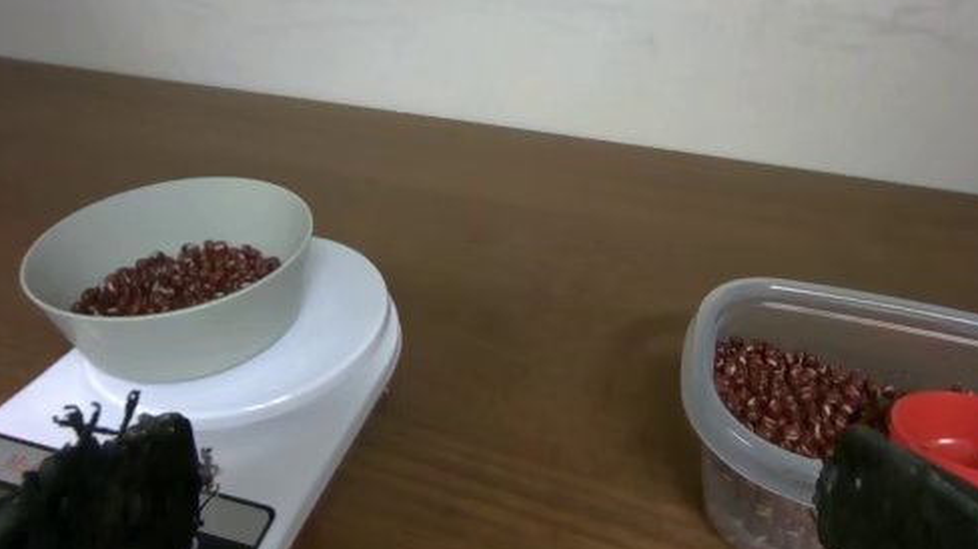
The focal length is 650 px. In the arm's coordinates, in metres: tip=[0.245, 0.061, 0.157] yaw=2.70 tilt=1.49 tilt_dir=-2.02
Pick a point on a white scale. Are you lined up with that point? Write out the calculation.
White scale: pixel (277, 413)
Going straight down, the gripper lands: below the picture
Offset right in the picture ≈ -0.103 m
Offset up in the picture ≈ 0.138 m
Picture right, in the arm's axes = (cos(yaw), sin(yaw)) = (cos(2.70), sin(2.70)) = (-0.904, 0.427)
Picture up, in the arm's axes = (-sin(yaw), cos(yaw)) = (-0.427, -0.904)
Move = offset right × picture right + offset up × picture up = -0.103 × (-0.904, 0.427) + 0.138 × (-0.427, -0.904) = (0.034, -0.169) m
New position = tip + move = (0.245, 0.061) + (0.034, -0.169) = (0.279, -0.108) m
Distance to move = √(0.034² + (-0.169)²) = 0.172 m
Lined up (within 0.02 m)? 0.172 ≥ 0.02, so no
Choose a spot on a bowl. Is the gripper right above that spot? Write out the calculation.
Bowl: pixel (167, 347)
Going straight down, the gripper lands: below the picture
Offset right in the picture ≈ -0.141 m
Offset up in the picture ≈ 0.136 m
Picture right, in the arm's axes = (cos(yaw), sin(yaw)) = (cos(2.70), sin(2.70)) = (-0.904, 0.427)
Picture up, in the arm's axes = (-sin(yaw), cos(yaw)) = (-0.427, -0.904)
Move = offset right × picture right + offset up × picture up = -0.141 × (-0.904, 0.427) + 0.136 × (-0.427, -0.904) = (0.069, -0.183) m
New position = tip + move = (0.245, 0.061) + (0.069, -0.183) = (0.314, -0.122) m
Distance to move = √(0.069² + (-0.183)²) = 0.196 m
Lined up (within 0.02 m)? 0.196 ≥ 0.02, so no
